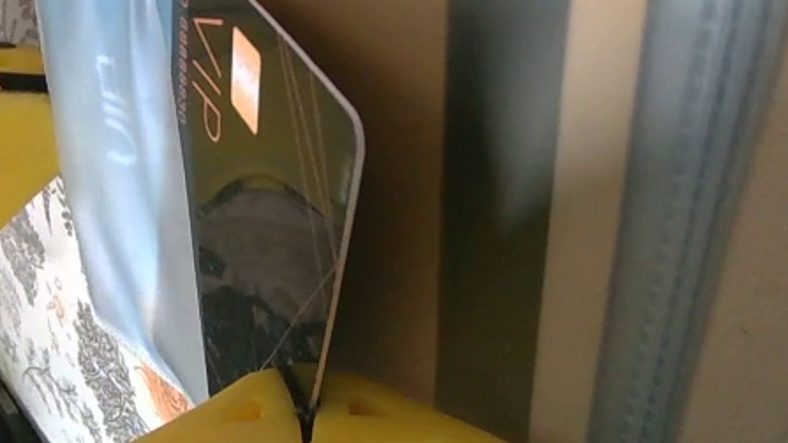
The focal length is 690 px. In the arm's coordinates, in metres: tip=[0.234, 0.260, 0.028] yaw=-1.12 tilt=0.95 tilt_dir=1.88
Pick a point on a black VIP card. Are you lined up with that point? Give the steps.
Black VIP card: at (274, 142)
Where the gripper would land if lowered straight down: (358, 381)
Gap right in the picture ~ -0.004 m
Gap up in the picture ~ 0.038 m
Picture right, in the arm's axes = (cos(yaw), sin(yaw)) = (cos(-1.12), sin(-1.12)) = (0.436, -0.900)
Picture up, in the arm's axes = (-sin(yaw), cos(yaw)) = (0.900, 0.436)
Move = gap right * picture right + gap up * picture up = -0.004 * (0.436, -0.900) + 0.038 * (0.900, 0.436) = (0.032, 0.020) m
Goal = tip + move = (0.234, 0.260) + (0.032, 0.020) = (0.266, 0.280) m
Length of the move = sqrt(0.032**2 + 0.020**2) = 0.038 m
Lined up (within 0.02 m)? 0.038 >= 0.02, so no
